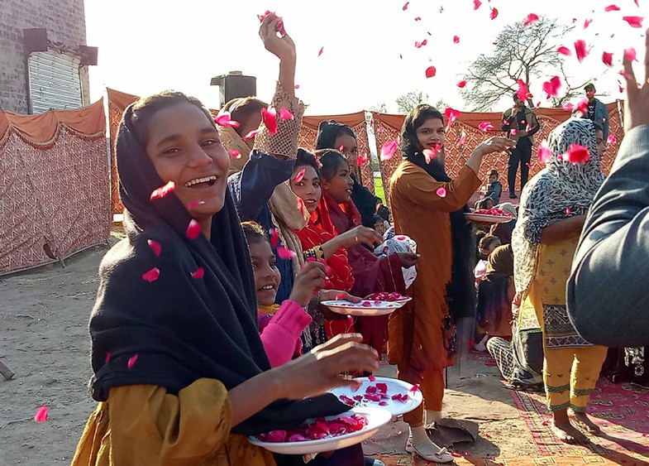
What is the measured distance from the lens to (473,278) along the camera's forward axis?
13.8 feet

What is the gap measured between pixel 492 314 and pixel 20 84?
1287 cm

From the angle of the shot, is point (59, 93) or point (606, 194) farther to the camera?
point (59, 93)

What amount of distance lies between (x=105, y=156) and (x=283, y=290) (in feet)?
33.0

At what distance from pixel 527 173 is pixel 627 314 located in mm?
12776

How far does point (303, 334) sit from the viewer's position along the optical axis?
3205 millimetres

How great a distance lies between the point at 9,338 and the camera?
6.95 m

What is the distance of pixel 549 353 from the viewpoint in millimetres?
4270

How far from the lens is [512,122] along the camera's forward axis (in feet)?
41.4

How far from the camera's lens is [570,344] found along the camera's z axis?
4191 millimetres

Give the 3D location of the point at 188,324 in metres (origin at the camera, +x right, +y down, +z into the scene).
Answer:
(-0.34, 0.23, 1.53)

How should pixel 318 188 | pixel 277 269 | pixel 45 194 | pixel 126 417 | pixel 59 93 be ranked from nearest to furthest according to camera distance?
pixel 126 417 → pixel 277 269 → pixel 318 188 → pixel 45 194 → pixel 59 93

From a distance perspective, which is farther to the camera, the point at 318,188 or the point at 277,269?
the point at 318,188

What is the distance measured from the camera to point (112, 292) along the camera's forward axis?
153cm

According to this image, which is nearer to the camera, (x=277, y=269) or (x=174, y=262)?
(x=174, y=262)

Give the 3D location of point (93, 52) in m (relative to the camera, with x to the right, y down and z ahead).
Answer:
(-6.41, -4.99, 16.94)

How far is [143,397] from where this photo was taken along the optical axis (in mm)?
1461

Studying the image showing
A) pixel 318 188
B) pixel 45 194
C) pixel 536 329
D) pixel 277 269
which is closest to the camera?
pixel 277 269

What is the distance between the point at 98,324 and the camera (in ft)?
5.02

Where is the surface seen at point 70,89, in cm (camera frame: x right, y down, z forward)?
(-694, -391, 1673)

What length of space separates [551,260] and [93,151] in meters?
9.81

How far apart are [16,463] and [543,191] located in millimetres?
3974

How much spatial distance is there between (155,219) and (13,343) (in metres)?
6.00
